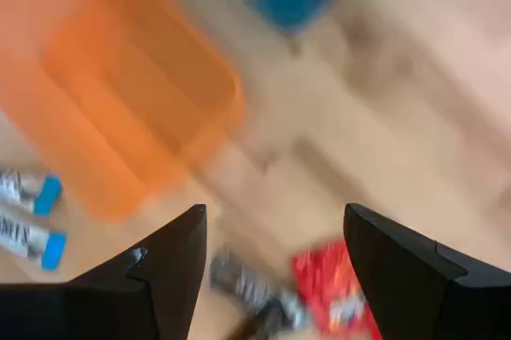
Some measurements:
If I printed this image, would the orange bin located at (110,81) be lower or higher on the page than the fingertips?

Higher

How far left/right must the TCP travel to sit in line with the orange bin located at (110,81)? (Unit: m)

Left by 0.132 metres

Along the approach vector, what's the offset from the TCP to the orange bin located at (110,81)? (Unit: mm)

Around 167 millimetres

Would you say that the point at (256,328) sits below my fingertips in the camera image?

Yes

